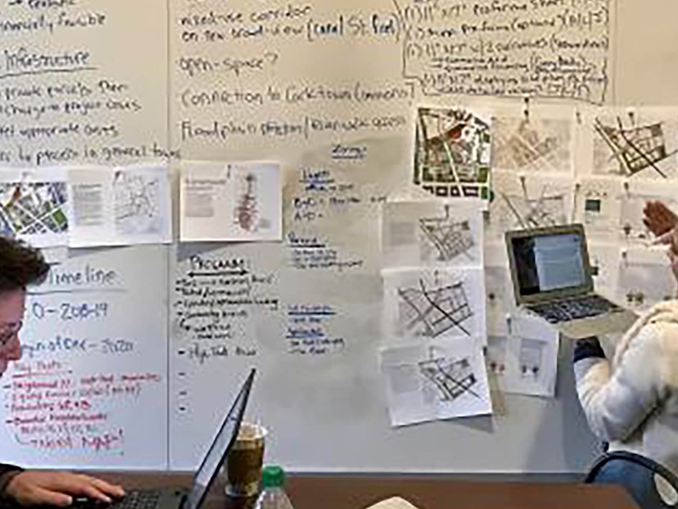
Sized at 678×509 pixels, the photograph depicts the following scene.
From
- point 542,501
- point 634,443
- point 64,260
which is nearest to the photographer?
point 542,501

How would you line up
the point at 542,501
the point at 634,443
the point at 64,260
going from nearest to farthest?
1. the point at 542,501
2. the point at 634,443
3. the point at 64,260

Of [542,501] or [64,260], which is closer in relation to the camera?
[542,501]

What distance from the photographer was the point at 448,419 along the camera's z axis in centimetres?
338

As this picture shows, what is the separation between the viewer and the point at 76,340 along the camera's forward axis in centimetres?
339

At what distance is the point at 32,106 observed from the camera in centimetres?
332

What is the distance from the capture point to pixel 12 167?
3345mm

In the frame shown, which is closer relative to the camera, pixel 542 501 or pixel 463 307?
pixel 542 501

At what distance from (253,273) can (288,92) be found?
454 millimetres

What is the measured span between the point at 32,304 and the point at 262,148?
695mm

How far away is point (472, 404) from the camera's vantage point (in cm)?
337

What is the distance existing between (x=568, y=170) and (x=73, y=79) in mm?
1239

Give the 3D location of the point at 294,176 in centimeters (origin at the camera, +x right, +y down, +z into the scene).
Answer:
(-11, -19, 332)

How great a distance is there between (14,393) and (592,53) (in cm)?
167

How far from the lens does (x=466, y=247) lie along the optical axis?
333cm

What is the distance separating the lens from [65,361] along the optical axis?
3.40 meters

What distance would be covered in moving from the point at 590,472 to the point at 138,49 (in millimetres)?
1514

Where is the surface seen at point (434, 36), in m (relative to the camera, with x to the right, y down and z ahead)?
(0.23, -0.53, 3.29)

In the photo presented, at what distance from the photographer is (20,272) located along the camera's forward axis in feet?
6.81

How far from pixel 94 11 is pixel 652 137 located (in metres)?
1.40

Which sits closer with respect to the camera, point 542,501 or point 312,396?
point 542,501

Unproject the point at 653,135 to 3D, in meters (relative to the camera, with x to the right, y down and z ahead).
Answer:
(0.77, -0.29, 3.30)

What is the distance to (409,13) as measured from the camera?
328cm
